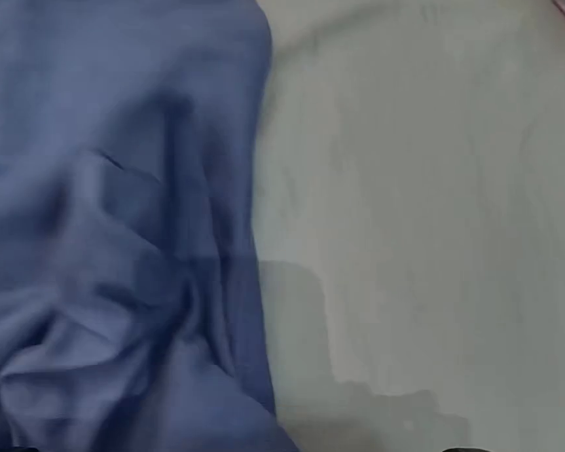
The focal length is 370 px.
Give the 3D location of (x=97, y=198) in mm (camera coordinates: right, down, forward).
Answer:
(-48, -8, 90)

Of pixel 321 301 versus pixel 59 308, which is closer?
pixel 59 308

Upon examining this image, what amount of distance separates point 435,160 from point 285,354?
0.108 metres

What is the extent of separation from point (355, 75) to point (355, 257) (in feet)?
0.323

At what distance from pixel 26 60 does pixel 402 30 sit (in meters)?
0.203

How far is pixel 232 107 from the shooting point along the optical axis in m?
0.121

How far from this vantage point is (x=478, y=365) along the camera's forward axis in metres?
0.119

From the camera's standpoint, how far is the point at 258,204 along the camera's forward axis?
0.413 ft

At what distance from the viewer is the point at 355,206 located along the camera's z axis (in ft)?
0.456

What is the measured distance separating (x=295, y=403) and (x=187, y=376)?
0.144 feet

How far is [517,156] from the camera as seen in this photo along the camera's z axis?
17.5 centimetres

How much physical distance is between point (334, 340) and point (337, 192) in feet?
0.181

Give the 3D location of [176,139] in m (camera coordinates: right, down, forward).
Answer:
(-0.032, -0.027, 0.109)

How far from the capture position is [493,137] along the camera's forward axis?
177 mm

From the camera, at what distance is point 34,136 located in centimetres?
10.1

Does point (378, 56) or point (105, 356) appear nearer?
point (105, 356)

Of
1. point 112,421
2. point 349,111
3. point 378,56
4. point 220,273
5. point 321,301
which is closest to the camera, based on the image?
point 112,421

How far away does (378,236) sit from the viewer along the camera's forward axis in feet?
0.442

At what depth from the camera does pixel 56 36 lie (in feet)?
0.407

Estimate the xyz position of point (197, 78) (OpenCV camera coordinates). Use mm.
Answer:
(-28, -52, 121)

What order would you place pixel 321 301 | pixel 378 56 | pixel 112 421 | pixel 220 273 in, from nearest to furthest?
pixel 112 421 < pixel 220 273 < pixel 321 301 < pixel 378 56

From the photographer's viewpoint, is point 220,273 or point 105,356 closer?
point 105,356

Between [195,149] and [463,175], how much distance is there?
4.71 inches
